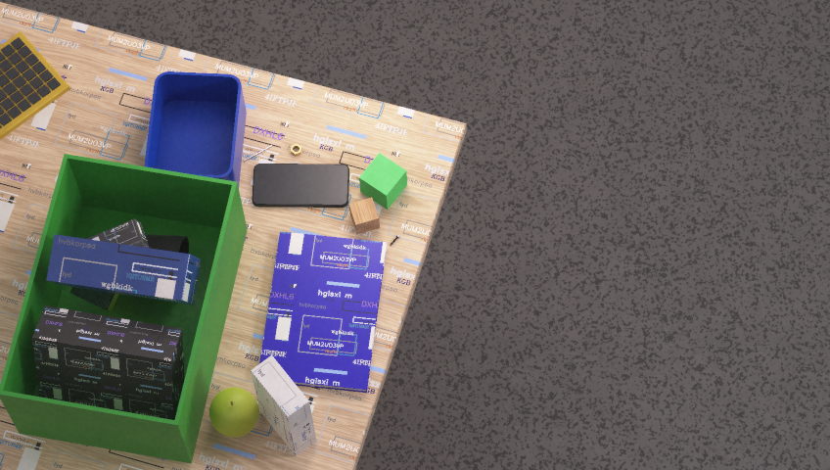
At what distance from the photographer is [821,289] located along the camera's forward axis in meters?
4.08

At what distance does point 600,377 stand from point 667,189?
0.39 m

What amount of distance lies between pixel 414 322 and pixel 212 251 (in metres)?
0.71

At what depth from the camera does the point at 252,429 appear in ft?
10.82

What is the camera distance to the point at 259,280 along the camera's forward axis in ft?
11.23

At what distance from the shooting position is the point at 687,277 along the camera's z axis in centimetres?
409.4

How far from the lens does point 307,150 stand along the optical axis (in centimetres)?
351.0

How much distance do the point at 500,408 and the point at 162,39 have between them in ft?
3.21

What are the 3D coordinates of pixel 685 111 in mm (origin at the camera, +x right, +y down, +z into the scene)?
(505, -231, 4231)

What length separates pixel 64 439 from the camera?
3.31 meters

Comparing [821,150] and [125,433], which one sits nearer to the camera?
[125,433]

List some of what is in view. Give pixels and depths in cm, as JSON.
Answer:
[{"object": "block", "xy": [383, 180], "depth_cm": 342.9}, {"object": "cube", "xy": [364, 215], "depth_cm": 342.2}]

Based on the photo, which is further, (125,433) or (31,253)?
(31,253)

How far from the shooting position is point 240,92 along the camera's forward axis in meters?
3.45

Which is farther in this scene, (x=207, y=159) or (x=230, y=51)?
(x=230, y=51)

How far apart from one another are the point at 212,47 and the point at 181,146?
822 mm

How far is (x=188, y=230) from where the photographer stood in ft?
11.34

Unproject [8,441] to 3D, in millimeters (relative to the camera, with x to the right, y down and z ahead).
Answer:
(-597, 302, 3327)
